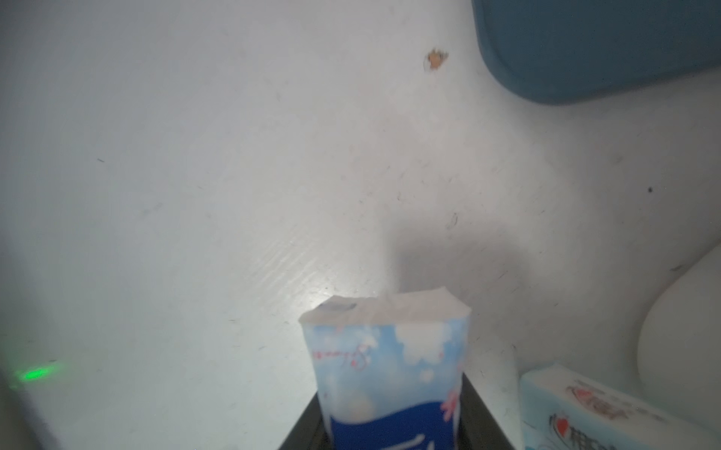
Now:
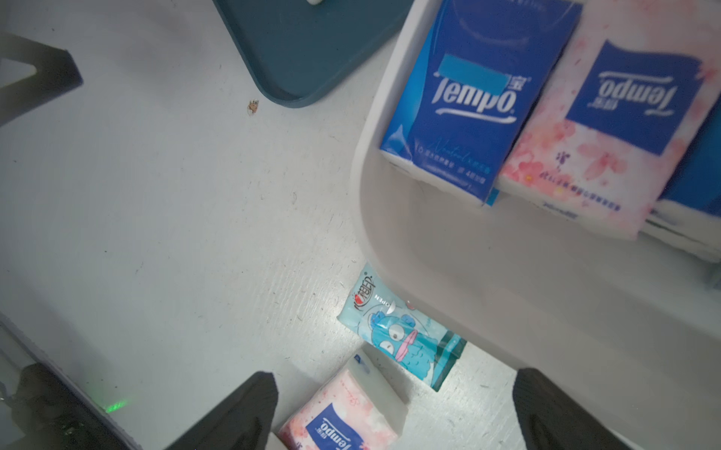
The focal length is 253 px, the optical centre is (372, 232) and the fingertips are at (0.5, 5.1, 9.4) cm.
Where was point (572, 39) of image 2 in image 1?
out of view
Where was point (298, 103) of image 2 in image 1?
[521, 89]
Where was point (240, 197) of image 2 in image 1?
[361, 181]
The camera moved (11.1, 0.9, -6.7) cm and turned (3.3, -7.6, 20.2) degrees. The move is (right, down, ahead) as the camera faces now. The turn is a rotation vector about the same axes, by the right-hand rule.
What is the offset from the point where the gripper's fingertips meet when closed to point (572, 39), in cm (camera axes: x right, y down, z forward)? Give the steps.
Match in image 1: out of view, so can't triangulate
Depth by eye ≈ 9.8 cm
Right of the camera ≈ 7.7 cm
Down from the camera ≈ -7.0 cm
Offset = (right, down, depth) - fingertips = (7.7, -7.0, 9.8) - (0.5, 5.1, 9.4) = (7.2, -12.1, 0.4) cm
Between the fingers? no
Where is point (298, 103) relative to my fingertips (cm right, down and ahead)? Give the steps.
Match in image 1: (521, 89)
Lens distortion: small
With the camera's turn undone = (521, 89) rotated by (-3.3, 7.6, -20.2) degrees = (502, 48)
Disparity in x = 502 - 298 = 204 px
Pixels from centre = 502 - 372 = 130 px
Depth = (focal length · move right - pixels from centre · move ahead) / disparity = (253 · 11.1 - 130 · (-6.7)) / 204 = (2808.3 - (-871)) / 204 = 3679.3 / 204 = 18.0 cm
Right of the camera ≈ -5.3 cm
Down from the camera ≈ -8.6 cm
Offset = (right, down, depth) - fingertips = (-5.3, -8.6, 18.0) - (0.5, 5.1, 9.4) = (-5.8, -13.7, 8.6) cm
Between the fingers? no
